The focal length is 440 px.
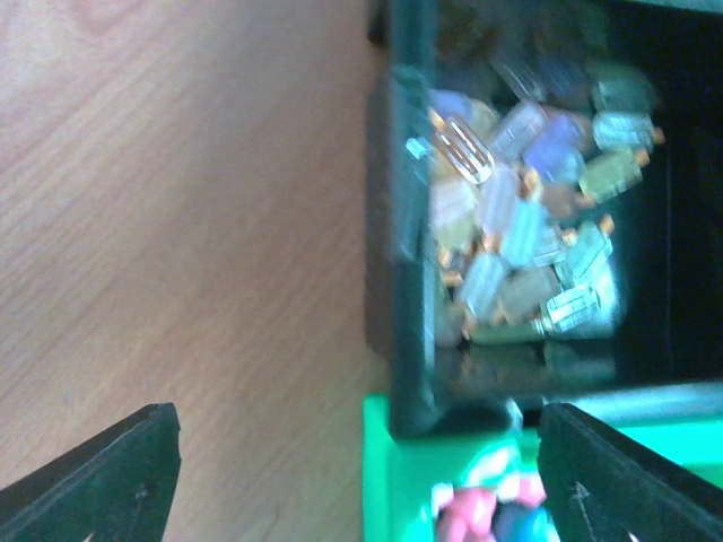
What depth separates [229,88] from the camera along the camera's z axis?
0.549 feet

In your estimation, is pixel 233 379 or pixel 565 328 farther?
pixel 565 328

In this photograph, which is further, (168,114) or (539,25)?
(168,114)

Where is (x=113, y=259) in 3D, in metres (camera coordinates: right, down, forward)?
(-0.089, -0.005, 0.160)

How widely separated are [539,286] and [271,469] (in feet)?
0.432

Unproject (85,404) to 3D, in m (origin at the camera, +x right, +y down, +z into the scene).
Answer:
(-0.098, 0.048, 0.158)

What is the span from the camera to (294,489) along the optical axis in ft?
0.570

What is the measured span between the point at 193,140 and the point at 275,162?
3.1 centimetres

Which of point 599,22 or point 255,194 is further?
point 255,194

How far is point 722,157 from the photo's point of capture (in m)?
0.186

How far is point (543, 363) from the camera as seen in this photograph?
0.613 ft

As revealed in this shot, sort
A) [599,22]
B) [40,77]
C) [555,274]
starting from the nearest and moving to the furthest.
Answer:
[599,22]
[40,77]
[555,274]

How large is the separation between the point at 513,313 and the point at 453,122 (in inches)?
3.19

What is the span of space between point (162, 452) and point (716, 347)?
0.221m

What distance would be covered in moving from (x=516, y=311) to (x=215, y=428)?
0.129m

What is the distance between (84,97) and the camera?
0.157m

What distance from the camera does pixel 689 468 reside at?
0.116 m

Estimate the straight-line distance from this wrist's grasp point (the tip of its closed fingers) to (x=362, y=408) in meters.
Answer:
0.086

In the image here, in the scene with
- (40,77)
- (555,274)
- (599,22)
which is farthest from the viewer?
(555,274)

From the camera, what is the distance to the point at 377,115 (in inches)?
7.04

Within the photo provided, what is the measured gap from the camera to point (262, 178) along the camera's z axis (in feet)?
0.558

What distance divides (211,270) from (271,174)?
1.70 inches

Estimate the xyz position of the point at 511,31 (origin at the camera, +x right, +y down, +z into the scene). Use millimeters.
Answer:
(46, -72, 131)

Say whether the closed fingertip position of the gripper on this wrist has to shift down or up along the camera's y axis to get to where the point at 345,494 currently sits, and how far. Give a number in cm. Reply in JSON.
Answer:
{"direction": "down", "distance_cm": 5.5}

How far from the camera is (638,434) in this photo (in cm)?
11.3

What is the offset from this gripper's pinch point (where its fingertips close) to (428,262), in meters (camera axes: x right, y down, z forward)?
(0.016, -0.037, 0.006)

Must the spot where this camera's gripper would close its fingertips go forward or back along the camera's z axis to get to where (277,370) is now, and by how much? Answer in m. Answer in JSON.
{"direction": "forward", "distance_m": 0.077}
